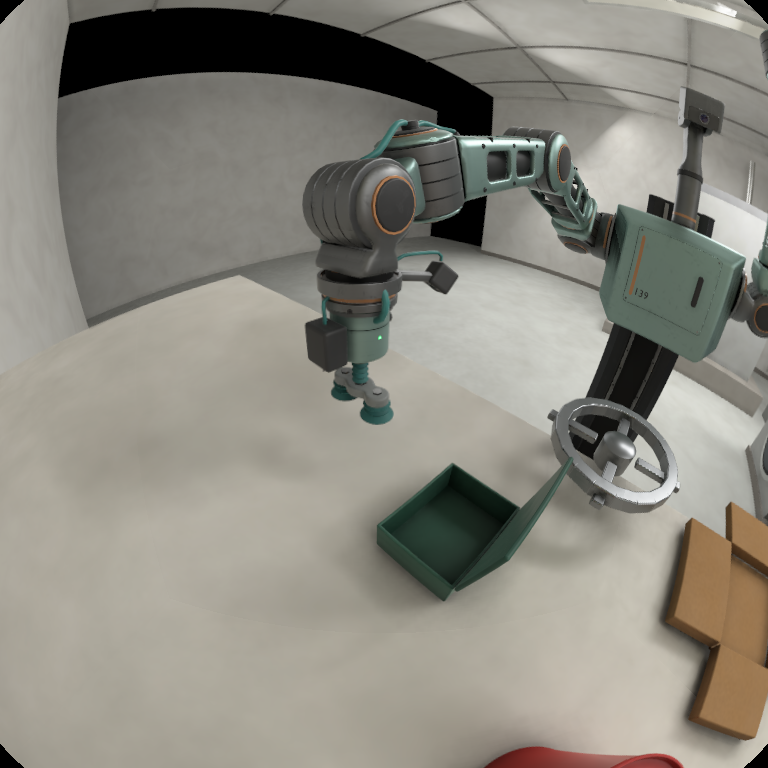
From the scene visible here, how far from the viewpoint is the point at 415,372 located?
0.488 m

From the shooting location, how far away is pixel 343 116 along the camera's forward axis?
4341mm

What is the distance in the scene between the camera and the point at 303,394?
43.3 centimetres

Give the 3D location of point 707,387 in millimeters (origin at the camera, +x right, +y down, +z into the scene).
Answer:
(3304, 36, 2032)

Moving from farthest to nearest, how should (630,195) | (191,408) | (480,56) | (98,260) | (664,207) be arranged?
(630,195), (98,260), (480,56), (664,207), (191,408)

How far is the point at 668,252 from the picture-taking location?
42.2 centimetres

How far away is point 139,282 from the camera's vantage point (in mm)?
3506

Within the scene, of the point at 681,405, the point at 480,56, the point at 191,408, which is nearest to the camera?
the point at 191,408

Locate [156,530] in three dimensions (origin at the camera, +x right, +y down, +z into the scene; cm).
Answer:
(-22.8, 14.7, 23.7)

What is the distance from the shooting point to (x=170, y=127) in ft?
8.737

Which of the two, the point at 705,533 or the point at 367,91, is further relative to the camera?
the point at 367,91

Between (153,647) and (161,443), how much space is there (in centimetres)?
25.6

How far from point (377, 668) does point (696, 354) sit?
2.560 ft

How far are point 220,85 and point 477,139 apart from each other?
547.7cm

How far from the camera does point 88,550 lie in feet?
0.638

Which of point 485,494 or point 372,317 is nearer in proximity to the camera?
point 372,317

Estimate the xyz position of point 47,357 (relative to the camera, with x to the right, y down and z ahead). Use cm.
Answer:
(-93.4, -7.4, 52.1)

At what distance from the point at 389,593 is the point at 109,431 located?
0.437m

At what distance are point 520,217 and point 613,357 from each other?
213.06 inches

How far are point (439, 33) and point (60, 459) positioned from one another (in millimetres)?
4638

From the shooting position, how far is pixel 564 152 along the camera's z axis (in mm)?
301

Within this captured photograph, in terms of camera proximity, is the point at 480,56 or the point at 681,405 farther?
the point at 480,56

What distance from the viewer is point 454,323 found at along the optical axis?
2762mm
